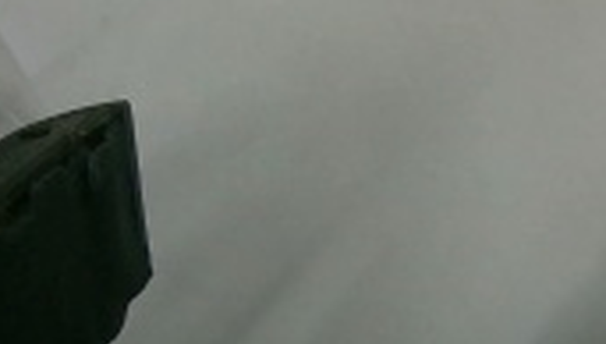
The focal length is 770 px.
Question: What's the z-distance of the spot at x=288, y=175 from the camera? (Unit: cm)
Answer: 15 cm

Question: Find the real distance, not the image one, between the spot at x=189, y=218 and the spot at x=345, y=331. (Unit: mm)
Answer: 35 mm

